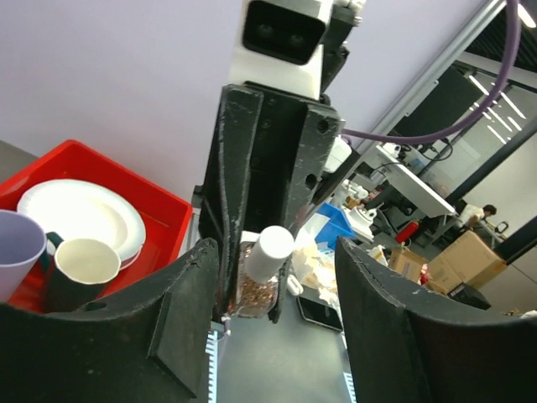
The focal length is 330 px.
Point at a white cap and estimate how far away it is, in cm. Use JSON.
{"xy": [274, 247], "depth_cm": 14.3}
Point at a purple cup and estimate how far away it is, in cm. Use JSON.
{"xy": [23, 239], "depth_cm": 42.0}
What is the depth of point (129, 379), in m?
0.066
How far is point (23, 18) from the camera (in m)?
0.584
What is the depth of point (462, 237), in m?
3.955
